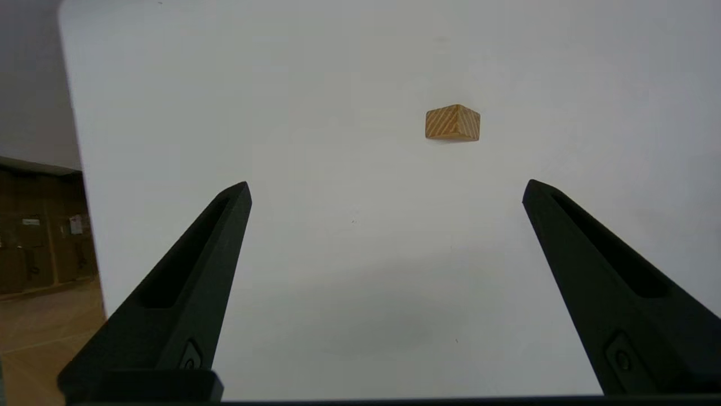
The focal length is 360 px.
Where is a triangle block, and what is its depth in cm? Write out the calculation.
Pixel: (452, 122)
Endpoints: (425, 122), (480, 122)
Size in the image = 480 - 425 = 55 px
Actual size ~ 5.0 cm
Distance from the camera = focal length * actual size / size in the image = 360 * 5.0 / 55 = 32.7 cm
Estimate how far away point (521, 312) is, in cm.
31.6
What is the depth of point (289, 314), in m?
0.332
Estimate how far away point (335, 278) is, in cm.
33.1
